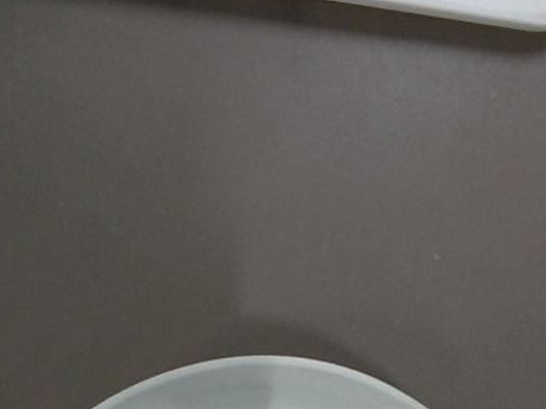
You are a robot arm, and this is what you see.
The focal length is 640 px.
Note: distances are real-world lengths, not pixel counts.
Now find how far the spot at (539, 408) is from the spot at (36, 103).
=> Best guess: 23.3 centimetres.
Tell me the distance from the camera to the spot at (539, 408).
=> About 25.1 centimetres from the camera.
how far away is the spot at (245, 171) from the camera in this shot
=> Somewhere near 26.0 centimetres.
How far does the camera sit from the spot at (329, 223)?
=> Approximately 25.8 centimetres.
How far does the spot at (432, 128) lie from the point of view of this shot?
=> 27.0 centimetres, roughly.
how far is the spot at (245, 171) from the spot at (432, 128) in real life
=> Best guess: 8.1 centimetres.
